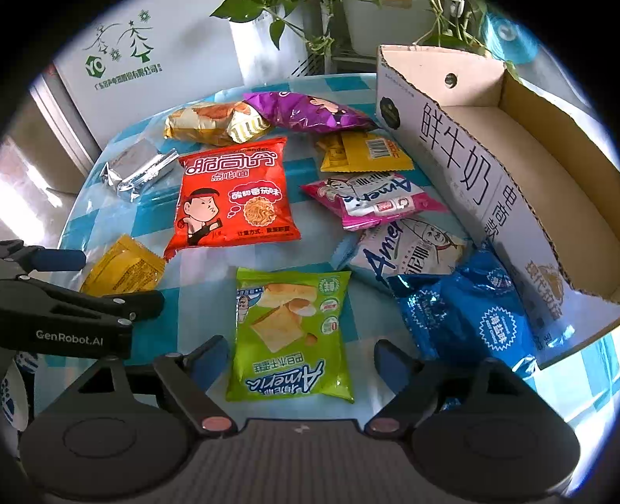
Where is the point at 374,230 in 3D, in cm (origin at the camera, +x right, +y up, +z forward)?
(4.1, 1.4, 18.2)

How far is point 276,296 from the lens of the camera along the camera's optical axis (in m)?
0.168

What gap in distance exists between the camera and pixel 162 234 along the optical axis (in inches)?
8.51

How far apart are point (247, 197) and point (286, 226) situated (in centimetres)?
3.4

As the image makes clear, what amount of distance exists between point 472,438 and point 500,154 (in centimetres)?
28.9

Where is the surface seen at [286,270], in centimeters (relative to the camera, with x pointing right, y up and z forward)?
(-1.5, -1.2, 19.0)

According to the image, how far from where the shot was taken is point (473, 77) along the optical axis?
0.859 feet

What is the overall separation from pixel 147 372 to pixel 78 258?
19.5cm

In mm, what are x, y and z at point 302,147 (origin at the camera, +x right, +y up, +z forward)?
(-7, 100, 264)

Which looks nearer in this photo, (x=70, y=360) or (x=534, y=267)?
(x=534, y=267)

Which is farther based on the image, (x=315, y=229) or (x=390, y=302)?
(x=315, y=229)

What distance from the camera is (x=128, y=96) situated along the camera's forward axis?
1.443 ft

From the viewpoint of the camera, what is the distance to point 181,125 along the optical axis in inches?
10.09

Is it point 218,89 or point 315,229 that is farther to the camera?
point 218,89

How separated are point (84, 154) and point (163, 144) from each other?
0.569 m

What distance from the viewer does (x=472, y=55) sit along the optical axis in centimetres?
23.8

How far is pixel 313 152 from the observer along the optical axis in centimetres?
25.7

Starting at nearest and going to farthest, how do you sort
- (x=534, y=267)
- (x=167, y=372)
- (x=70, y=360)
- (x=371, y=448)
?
1. (x=371, y=448)
2. (x=167, y=372)
3. (x=534, y=267)
4. (x=70, y=360)

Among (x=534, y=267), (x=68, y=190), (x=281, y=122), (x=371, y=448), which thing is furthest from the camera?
(x=68, y=190)

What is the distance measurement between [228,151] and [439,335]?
20.2 centimetres

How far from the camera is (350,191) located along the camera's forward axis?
0.188 meters

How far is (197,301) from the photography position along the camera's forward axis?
0.182 meters

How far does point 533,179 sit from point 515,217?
0.144m
